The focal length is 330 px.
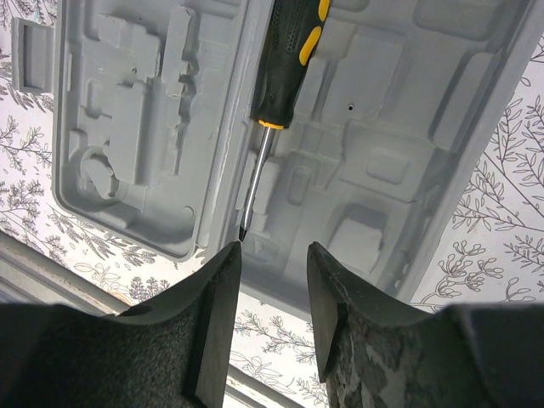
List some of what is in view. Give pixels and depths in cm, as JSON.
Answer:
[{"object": "screwdriver", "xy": [284, 59], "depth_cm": 16.4}, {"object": "open case", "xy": [127, 127], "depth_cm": 21.2}]

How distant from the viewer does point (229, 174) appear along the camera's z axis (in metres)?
0.192

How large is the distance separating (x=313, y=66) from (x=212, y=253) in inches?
4.85

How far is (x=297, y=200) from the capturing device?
0.201m

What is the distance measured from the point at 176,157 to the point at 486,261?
0.641ft

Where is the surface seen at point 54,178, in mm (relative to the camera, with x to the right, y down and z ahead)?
(-157, -21, 235)

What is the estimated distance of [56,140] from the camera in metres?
0.226

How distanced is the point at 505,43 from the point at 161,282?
25.9 centimetres

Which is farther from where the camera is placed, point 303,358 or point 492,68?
point 303,358

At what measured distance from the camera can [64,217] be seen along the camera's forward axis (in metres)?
0.276

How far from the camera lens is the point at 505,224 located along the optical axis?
0.175 meters

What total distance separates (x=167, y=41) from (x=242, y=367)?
0.767 feet

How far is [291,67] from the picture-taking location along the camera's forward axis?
0.542 ft

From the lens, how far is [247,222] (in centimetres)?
20.5

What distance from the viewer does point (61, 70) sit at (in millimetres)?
210

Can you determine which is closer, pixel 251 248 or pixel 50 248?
pixel 251 248

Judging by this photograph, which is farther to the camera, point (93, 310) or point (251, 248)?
point (93, 310)

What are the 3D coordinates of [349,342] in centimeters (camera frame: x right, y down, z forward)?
(1.4, 2.5, 6.2)
